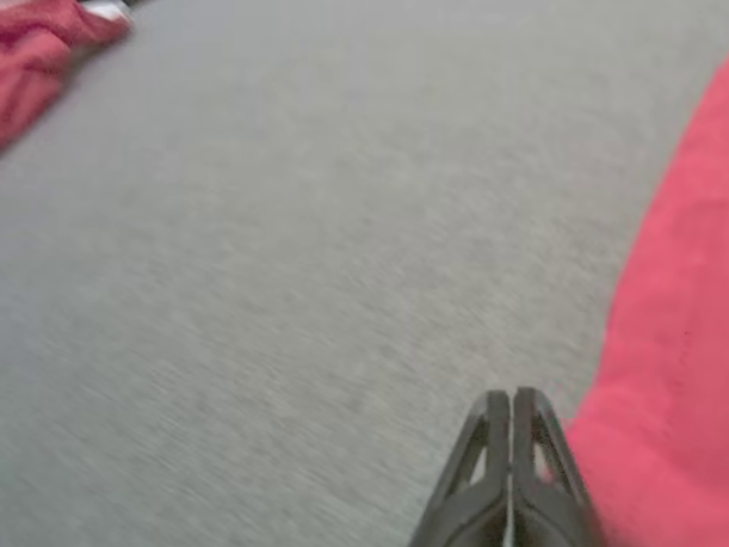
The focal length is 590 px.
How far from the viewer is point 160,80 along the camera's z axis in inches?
15.65

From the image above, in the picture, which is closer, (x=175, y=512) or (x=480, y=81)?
(x=175, y=512)

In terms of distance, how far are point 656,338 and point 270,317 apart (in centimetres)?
12.6

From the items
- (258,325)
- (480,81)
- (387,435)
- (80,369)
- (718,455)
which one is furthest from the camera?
(480,81)

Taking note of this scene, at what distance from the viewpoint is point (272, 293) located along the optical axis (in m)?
0.21

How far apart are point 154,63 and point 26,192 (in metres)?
0.13

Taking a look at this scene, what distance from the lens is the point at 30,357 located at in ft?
0.80

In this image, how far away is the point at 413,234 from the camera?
198 millimetres

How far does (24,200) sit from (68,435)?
17.4cm

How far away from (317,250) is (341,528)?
10.1 centimetres

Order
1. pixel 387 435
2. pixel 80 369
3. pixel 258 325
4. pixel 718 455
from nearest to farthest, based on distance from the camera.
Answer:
pixel 718 455 < pixel 387 435 < pixel 258 325 < pixel 80 369

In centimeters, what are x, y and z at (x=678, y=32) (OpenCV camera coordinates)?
(12.6, -9.9, 23.1)

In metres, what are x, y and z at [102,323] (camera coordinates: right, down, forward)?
(-0.093, 0.019, 0.239)

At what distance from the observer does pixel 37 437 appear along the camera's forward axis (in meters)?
0.21

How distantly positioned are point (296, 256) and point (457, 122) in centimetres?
8.2

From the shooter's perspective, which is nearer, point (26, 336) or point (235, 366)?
point (235, 366)

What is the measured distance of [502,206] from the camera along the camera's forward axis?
7.47 inches

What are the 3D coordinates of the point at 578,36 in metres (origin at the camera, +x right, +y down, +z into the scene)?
(0.092, -0.103, 0.258)

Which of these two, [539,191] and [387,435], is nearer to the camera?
[387,435]

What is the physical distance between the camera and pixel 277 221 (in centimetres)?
23.4

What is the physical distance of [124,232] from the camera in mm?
276

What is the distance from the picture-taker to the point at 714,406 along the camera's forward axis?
0.09 m
